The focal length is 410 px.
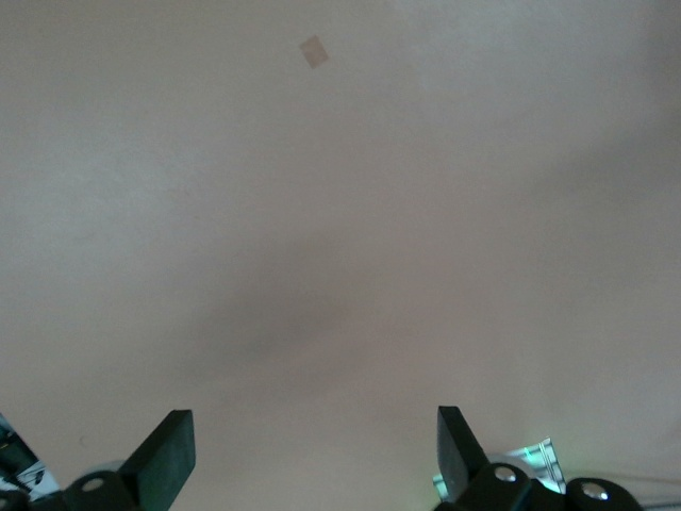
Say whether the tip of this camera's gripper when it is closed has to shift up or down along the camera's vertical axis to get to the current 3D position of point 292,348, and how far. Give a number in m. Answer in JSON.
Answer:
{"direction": "down", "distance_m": 0.064}

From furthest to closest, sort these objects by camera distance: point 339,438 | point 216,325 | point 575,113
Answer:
point 339,438 → point 216,325 → point 575,113

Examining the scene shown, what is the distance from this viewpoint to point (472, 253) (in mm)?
539

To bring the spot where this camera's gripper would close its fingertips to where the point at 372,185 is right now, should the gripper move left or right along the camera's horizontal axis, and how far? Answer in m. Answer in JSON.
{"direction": "right", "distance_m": 0.047}

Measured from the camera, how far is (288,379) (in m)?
0.605

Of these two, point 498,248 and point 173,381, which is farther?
point 173,381

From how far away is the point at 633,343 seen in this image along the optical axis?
57.1 cm

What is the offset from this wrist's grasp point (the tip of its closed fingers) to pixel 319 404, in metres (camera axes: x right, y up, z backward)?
(-0.026, -0.153, -0.452)

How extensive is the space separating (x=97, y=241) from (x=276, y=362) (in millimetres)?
294

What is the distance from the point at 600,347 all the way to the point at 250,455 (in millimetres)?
546

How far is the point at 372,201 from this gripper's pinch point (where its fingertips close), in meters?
0.385

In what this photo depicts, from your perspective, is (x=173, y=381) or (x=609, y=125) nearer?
(x=609, y=125)

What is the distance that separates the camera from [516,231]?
52.8 centimetres

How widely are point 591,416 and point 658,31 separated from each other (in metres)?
0.511

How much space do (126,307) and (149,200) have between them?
161mm

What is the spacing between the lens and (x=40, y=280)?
0.569 metres

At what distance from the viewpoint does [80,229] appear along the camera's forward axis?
21.47 inches

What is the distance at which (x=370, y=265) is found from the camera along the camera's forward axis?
0.548 metres

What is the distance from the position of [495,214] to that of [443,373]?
0.779 feet

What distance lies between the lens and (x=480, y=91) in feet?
1.573

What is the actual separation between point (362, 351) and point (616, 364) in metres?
0.363

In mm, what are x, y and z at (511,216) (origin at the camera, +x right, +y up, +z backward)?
(213, 55, -523)

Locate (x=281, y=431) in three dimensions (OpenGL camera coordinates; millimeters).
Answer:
(-96, -264, -634)

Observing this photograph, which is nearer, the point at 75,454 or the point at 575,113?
the point at 575,113

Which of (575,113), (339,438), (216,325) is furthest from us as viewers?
(339,438)

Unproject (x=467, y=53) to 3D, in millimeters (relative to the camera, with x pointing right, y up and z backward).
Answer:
(142, 236, -468)

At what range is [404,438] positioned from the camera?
631 mm
